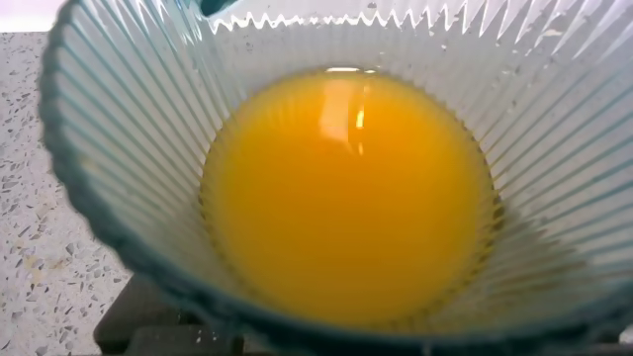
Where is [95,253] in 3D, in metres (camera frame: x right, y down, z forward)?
(-0.093, 0.033, 0.136)

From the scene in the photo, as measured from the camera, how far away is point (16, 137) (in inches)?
6.69

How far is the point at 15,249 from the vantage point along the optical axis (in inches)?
5.47

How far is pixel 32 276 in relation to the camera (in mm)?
133

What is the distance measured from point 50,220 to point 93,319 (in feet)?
0.18

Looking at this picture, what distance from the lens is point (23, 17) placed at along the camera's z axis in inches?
8.10

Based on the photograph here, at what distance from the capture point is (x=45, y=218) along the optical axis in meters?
0.15

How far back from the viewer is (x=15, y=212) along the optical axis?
0.15 m

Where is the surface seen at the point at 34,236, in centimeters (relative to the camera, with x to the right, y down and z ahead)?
(-12.4, 2.7, 14.1)

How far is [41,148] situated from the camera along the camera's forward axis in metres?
0.17

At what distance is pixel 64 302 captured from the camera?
0.13 m

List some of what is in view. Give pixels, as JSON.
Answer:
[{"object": "ribbed plastic cup", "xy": [119, 178]}]
